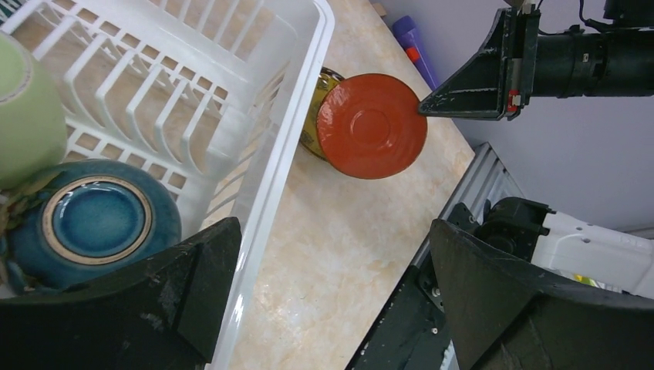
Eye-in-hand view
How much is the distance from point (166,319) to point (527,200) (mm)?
About 473 millimetres.
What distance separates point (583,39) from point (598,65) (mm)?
They're about 27 millimetres apart.
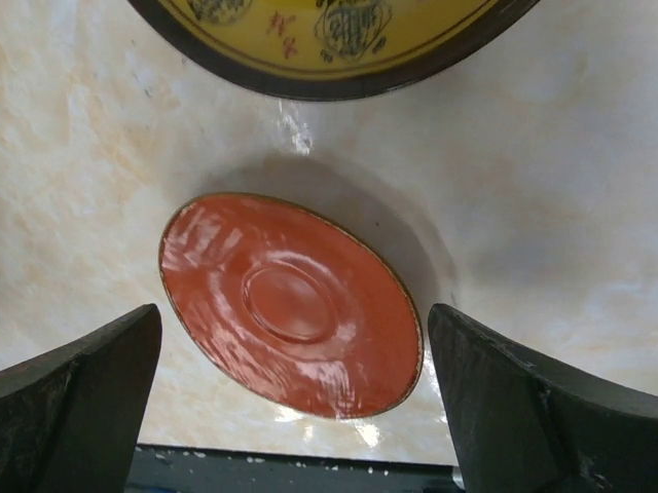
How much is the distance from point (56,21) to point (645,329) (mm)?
About 242 millimetres.
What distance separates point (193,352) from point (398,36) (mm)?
They're about 215 millimetres apart.
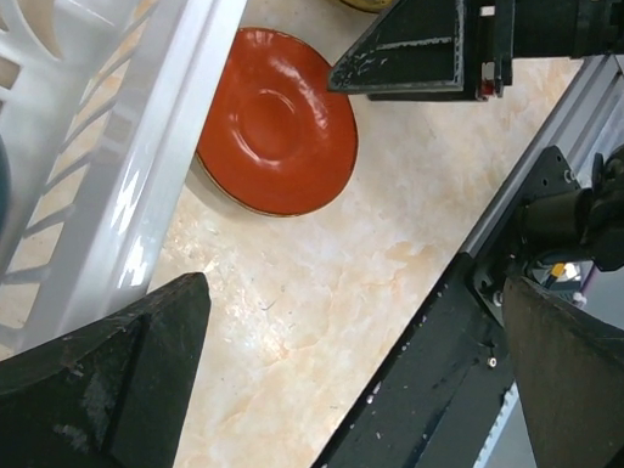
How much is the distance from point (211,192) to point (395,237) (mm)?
About 147 millimetres.
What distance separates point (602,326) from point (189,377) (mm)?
They're about 98 millimetres apart.
